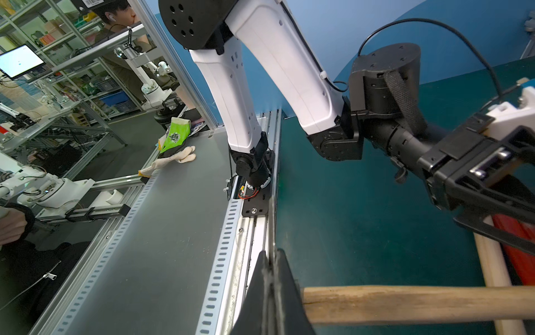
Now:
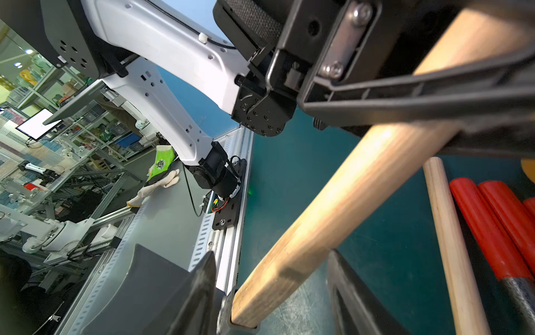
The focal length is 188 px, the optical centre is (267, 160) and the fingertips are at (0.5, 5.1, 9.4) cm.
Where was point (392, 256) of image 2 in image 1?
[435, 272]
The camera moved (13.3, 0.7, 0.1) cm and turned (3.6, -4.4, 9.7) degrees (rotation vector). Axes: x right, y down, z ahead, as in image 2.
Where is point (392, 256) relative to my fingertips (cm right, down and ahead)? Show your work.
Same point in image 1: (435, 272)
Lens distortion: small
Without the rotation = (435, 272) rotated by (-3.6, 4.4, -9.7) degrees = (490, 263)
Shift in x = 490 − 392 = 98 px
Pixels from centre = 490 − 267 = 223 px
Depth = (focal length × move right − pixels from centre × move ahead) ÷ shift = (188 × 13.3 − 223 × 0.1) ÷ 98 = (2500.4 − 22.3) ÷ 98 = 2478.1 ÷ 98 = 25.3 cm
Right of the camera ≈ 16.9 cm
Down from the camera ≈ 12.0 cm
From the fingertips = (right, down, depth) − fingertips = (16.9, 12.0, 25.3) − (0.5, 5.1, 9.4) = (16.4, 6.9, 15.9) cm
If I closed now, would that point be between the fingertips? no
